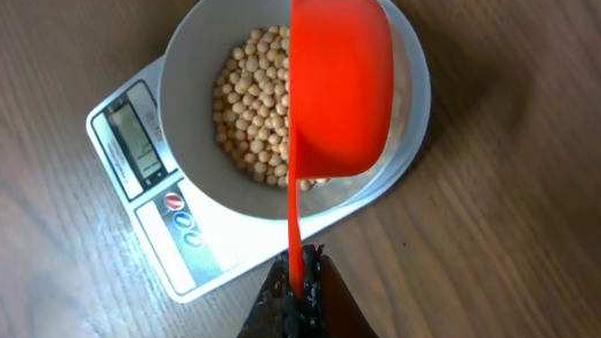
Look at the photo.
Work out which of pixel [401, 278] and pixel [63, 336] is closer to the camera.
pixel [401, 278]
Estimate how far from the lens pixel [527, 90] is. Measure in centimetres. Leave out the unit.
23.0
How far away from the viewer does pixel [190, 239] sit? Measure in centimetres. Leave out the unit.
24.5
I'd like to know which is nearer the camera: pixel [449, 180] or pixel [283, 33].
pixel [283, 33]
How far is pixel [208, 185] from where the picture was taken? Measure in centimetres. Leave out the unit.
17.9
